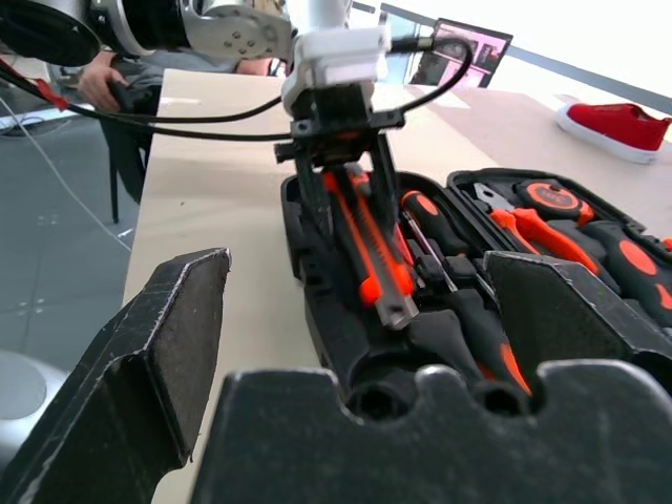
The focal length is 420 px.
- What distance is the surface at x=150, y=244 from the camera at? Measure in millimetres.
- About 283 mm
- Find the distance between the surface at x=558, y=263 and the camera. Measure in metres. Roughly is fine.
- About 0.08 m
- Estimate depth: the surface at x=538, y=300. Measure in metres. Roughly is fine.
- About 0.08 m
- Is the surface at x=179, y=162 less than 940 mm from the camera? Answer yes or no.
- Yes
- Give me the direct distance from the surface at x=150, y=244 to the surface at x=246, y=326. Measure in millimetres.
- About 101 mm
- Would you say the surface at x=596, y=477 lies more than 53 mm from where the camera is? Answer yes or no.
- No
